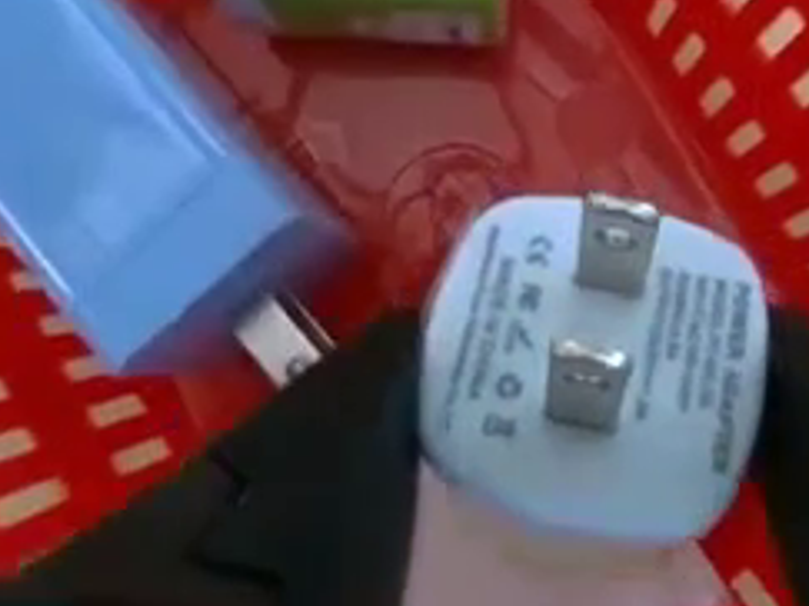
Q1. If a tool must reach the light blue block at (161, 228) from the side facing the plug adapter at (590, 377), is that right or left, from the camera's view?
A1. Right

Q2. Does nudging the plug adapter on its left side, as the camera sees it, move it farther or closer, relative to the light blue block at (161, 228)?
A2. Farther

